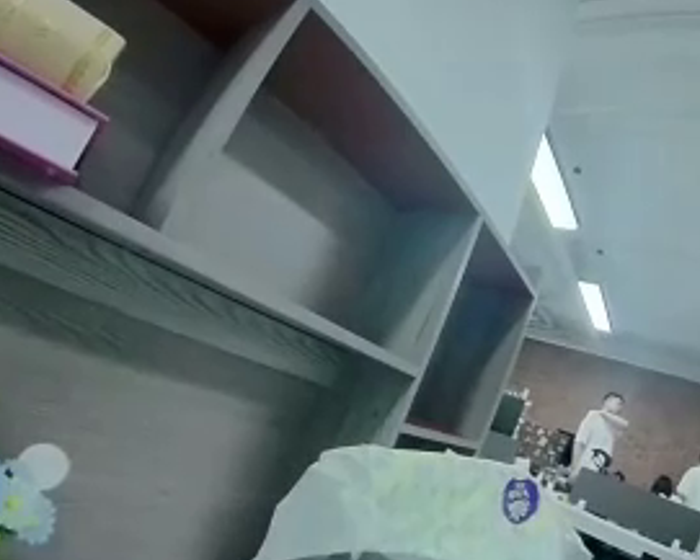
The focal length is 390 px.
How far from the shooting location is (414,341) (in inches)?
17.83

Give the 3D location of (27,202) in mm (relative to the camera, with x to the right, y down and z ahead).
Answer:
(-250, -69, 260)

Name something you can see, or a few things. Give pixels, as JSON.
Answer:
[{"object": "pack", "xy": [424, 494]}]

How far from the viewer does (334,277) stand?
50.4 centimetres

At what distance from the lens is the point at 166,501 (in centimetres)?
36.7

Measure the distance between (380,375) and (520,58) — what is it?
77.4cm

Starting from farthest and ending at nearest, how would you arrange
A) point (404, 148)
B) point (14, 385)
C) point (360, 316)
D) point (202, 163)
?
point (360, 316)
point (404, 148)
point (14, 385)
point (202, 163)

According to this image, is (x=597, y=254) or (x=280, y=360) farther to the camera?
(x=597, y=254)

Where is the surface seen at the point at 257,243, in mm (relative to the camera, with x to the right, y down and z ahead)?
(-101, -41, 425)

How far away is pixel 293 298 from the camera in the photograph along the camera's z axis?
1.525ft

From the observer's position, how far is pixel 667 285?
304.6 cm

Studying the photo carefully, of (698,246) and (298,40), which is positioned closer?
(298,40)

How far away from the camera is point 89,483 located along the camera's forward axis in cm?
31.0

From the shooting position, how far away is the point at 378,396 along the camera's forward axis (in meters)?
0.45

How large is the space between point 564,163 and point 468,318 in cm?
238.5

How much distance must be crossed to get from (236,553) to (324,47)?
23.21 inches

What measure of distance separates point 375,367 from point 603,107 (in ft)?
7.62

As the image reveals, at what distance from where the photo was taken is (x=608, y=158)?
2.27 meters
